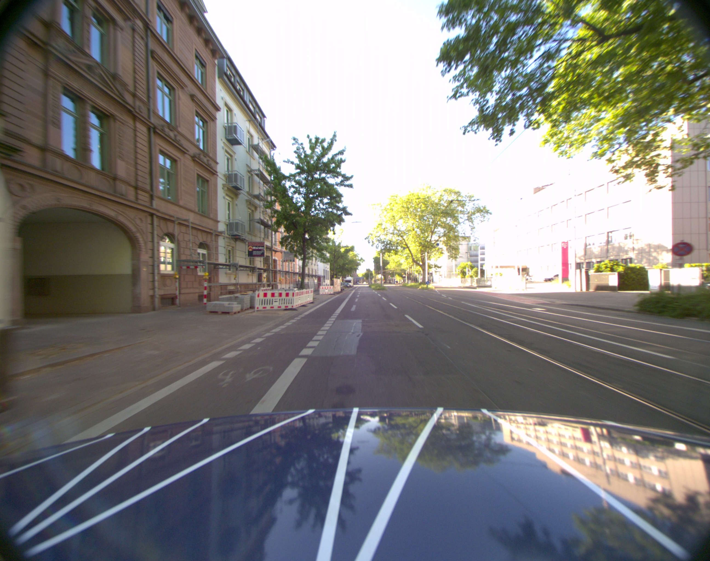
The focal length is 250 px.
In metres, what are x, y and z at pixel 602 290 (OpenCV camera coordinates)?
(22.54, 0.63, 22.83)

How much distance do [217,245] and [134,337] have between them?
10.1 meters

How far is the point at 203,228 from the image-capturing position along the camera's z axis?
1435cm

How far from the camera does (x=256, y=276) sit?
2171cm

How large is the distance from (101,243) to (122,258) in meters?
1.04

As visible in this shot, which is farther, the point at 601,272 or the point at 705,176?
the point at 705,176

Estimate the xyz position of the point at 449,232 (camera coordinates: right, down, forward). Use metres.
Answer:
(19.42, -10.54, 51.89)

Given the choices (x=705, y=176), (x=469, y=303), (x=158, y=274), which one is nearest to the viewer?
(x=158, y=274)

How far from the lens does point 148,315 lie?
10.8 metres

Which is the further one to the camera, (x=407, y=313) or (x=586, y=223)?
(x=586, y=223)

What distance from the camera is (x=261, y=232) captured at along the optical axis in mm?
20469

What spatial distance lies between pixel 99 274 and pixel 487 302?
64.1ft

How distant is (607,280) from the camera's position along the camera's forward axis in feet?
87.3

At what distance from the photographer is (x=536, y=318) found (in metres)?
9.11

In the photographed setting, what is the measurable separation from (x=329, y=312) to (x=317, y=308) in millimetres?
2503

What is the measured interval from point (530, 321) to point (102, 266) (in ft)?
55.8

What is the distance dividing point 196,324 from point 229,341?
3223 mm

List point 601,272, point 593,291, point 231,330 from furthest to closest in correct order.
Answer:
point 601,272, point 593,291, point 231,330

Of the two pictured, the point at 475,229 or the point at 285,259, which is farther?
the point at 475,229

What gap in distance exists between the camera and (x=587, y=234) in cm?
5142

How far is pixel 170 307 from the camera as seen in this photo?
12.6 meters

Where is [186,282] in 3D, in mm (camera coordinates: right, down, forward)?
(-9073, -19, 13343)

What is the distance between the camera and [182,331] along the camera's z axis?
27.0 ft
